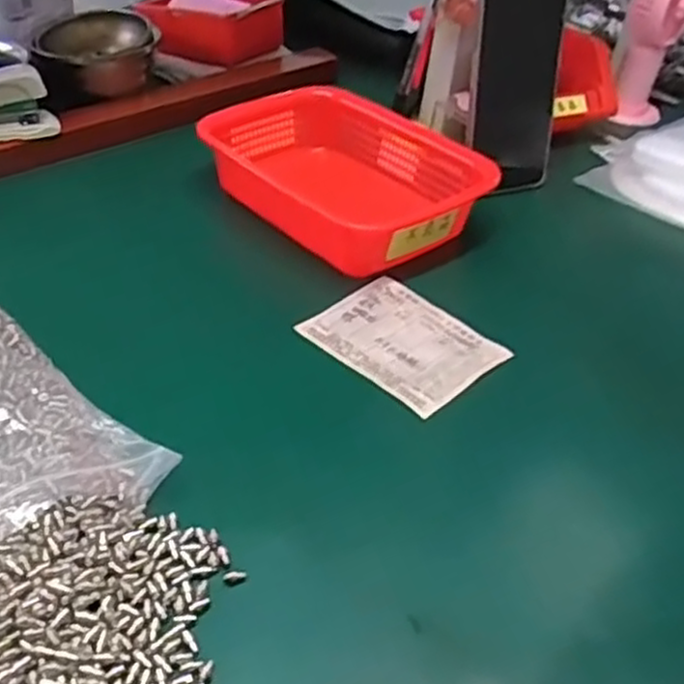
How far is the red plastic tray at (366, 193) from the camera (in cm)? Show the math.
Endpoints: (210, 114), (457, 235)
True size ≈ 22.2 cm
Apparent size = sqrt((457 - 210)^2 + (235 - 114)^2) = 275 px
Focal length ≈ 770 px
Depth = focal length * true size / apparent size = 770 * 22.2 / 275 = 62.2 cm
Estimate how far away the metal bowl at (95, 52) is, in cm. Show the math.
Endpoints: (30, 58), (153, 58)
True size ≈ 12.3 cm
Apparent size = 153 - 30 = 123 px
Depth = focal length * true size / apparent size = 770 * 12.3 / 123 = 77.0 cm
